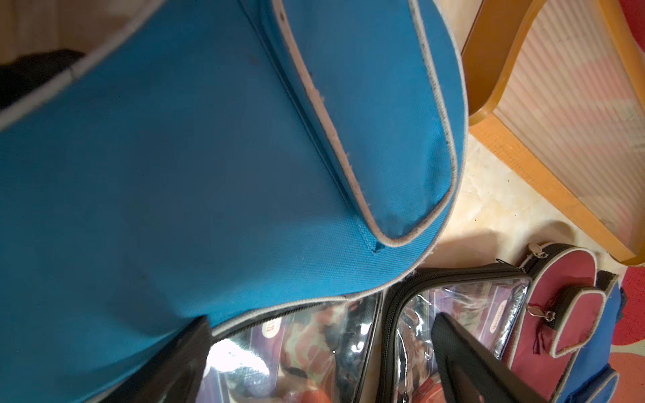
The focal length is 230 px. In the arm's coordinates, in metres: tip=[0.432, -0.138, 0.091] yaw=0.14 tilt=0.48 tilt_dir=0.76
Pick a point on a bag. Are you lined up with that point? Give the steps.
Bag: at (337, 167)
Spot straight below the gripper: (305, 301)
Offset right in the image ≈ 0.017 m
Offset up in the image ≈ 0.061 m
Image right, in the arm's axes = (cos(yaw), sin(yaw)) = (cos(0.14), sin(0.14)) = (0.990, 0.140)
Image up, in the arm's axes = (-sin(yaw), cos(yaw)) = (-0.140, 0.990)
Move = offset right × image right + offset up × image up = 0.017 × (0.990, 0.140) + 0.061 × (-0.140, 0.990) = (0.008, 0.063) m
Target = tip + move = (0.432, -0.138) + (0.008, 0.063) = (0.440, -0.075) m
Length of the move = √(0.008² + 0.063²) = 0.064 m
Lined up (within 0.02 m)? 0.064 ≥ 0.02, so no
